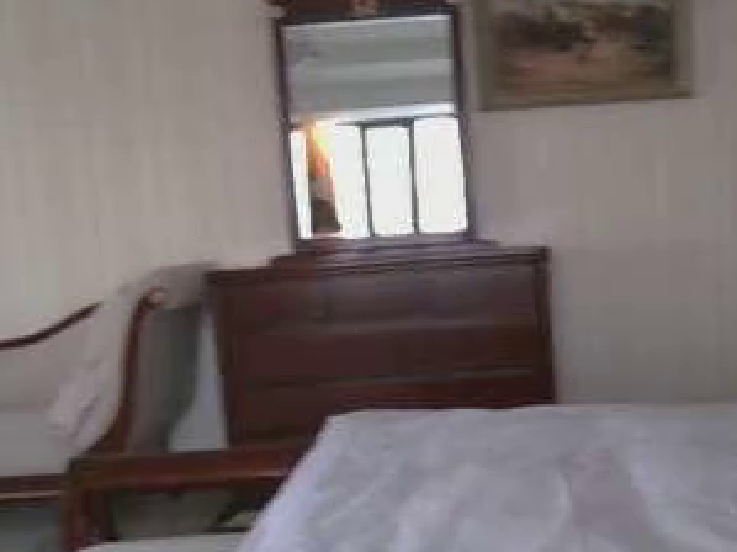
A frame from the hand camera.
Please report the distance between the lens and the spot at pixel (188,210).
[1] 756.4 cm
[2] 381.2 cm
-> [2]
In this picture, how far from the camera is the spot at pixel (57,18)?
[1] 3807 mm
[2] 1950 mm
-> [1]
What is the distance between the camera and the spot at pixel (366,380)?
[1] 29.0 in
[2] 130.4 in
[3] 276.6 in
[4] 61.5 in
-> [2]
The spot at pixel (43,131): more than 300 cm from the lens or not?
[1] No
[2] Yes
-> [2]
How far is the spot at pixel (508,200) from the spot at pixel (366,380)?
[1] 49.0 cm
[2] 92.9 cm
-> [2]
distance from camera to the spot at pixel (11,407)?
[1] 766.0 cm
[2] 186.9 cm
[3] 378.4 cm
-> [3]
